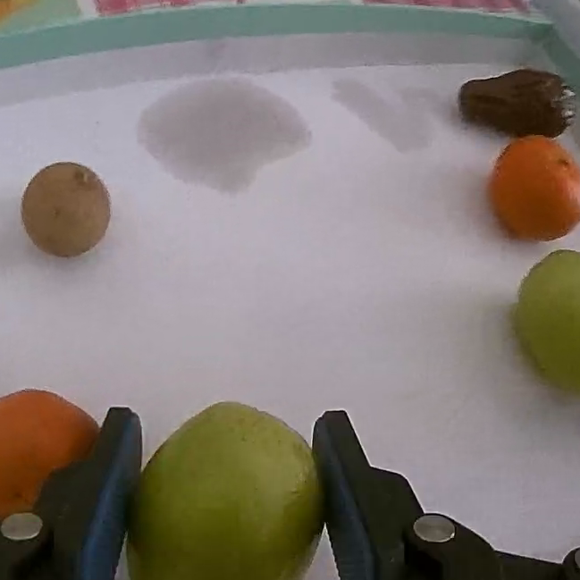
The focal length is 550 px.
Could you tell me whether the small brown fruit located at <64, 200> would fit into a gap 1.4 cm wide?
no

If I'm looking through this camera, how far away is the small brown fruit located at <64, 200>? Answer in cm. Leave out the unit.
14.1

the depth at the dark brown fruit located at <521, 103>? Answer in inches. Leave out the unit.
7.5

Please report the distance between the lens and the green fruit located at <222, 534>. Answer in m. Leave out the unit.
0.087

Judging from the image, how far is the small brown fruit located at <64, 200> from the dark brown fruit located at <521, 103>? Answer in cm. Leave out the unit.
17.7

